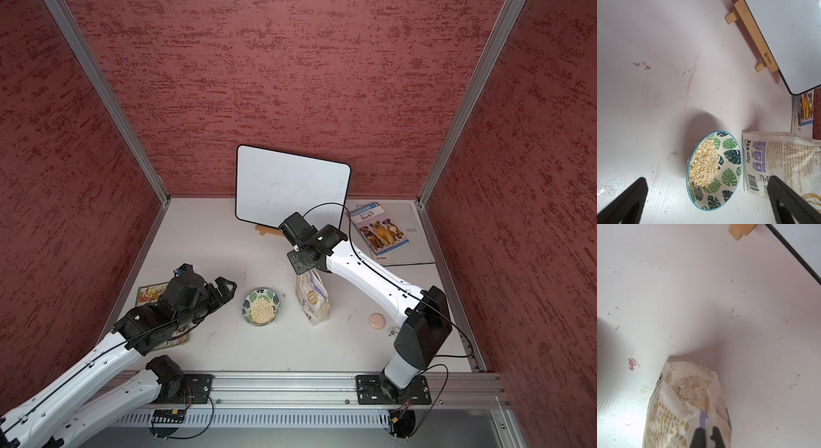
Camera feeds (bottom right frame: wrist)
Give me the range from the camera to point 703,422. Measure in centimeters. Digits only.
10.5
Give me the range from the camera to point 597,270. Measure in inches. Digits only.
10.3
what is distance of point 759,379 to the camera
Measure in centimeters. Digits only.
29.6
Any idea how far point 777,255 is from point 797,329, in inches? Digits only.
4.2
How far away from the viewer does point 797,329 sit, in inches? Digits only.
11.9
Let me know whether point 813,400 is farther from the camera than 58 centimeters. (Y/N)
N
